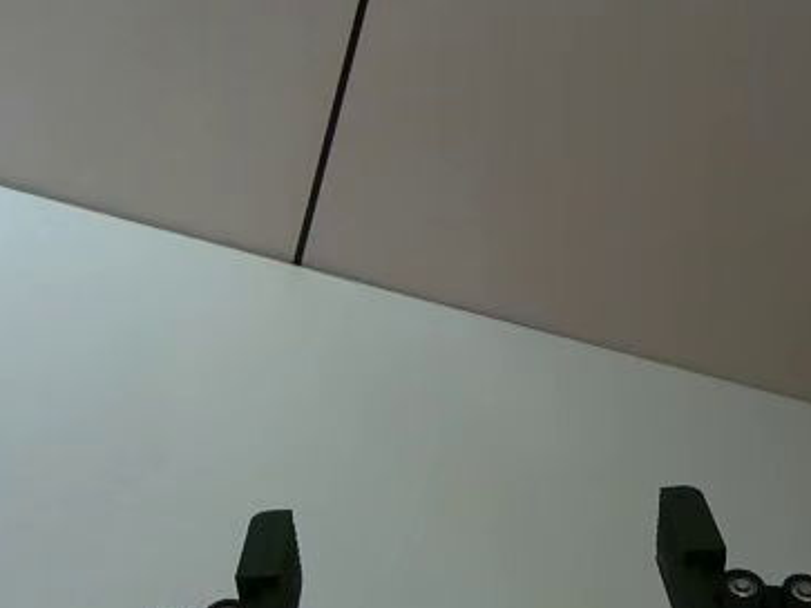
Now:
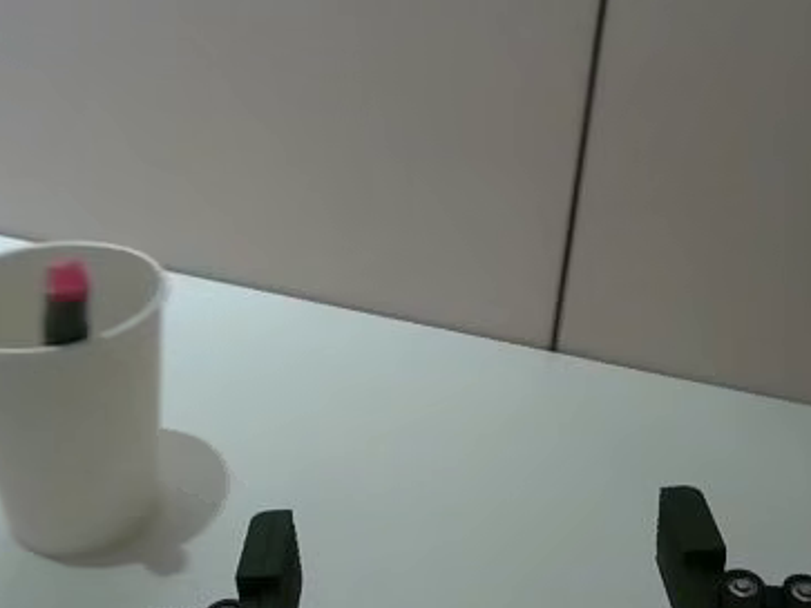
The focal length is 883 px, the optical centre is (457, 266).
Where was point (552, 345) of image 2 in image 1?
[297, 258]
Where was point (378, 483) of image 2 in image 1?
[90, 421]
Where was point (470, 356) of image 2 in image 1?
[204, 267]
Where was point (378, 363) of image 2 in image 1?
[90, 270]
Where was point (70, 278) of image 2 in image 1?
out of view
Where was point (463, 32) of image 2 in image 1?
out of view
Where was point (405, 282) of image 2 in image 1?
[127, 174]
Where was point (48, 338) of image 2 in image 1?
out of view
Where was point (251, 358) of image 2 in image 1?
out of view
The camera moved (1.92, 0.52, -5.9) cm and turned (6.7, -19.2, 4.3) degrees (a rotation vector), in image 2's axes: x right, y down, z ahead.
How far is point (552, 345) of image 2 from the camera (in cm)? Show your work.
Same point in image 1: (297, 258)
Lens distortion: small
Corrected for the turn = (297, 258) rotated by (-6.7, 19.2, -4.3) degrees = (600, 363)
Shift in x = 600 - 552 = 48 px
Pixels from centre = 600 - 457 = 143 px
Depth = (focal length · move right - pixels from centre · move ahead) / shift = (883 · 1.92 - 143 · (-5.9)) / 48 = (1695.36 - (-843.7)) / 48 = 2539.06 / 48 = 52.9 cm
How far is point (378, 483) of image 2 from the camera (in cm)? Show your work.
Same point in image 1: (90, 421)
Lens distortion: small
Corrected for the turn = (90, 421) rotated by (-6.7, 19.2, -4.3) degrees = (415, 530)
Shift in y = 530 - 483 = 47 px
Pixels from centre = 530 - 266 = 264 px
Depth = (focal length · move down - pixels from centre · move ahead) / shift = (883 · 0.52 - 264 · (-5.9)) / 47 = (459.16 - (-1557.6)) / 47 = 2016.76 / 47 = 42.9 cm
